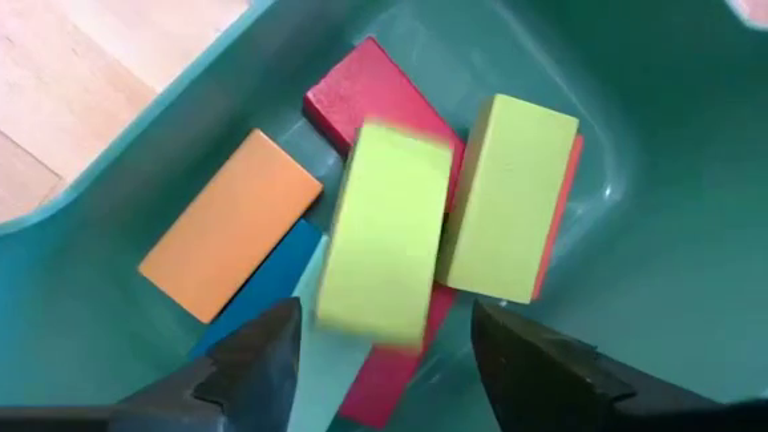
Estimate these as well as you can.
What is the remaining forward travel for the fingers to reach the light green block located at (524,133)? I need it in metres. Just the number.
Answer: 0.043
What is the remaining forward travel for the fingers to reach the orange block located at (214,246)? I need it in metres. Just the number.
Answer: 0.033
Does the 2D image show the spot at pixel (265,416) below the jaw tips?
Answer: yes
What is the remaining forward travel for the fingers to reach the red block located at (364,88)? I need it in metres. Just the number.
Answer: 0.055
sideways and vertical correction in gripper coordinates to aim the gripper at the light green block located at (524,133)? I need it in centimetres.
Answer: right by 4.5 / up by 4.0
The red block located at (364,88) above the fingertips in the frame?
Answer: yes
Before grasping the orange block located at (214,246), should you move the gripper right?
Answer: no
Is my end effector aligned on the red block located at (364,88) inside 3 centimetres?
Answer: no
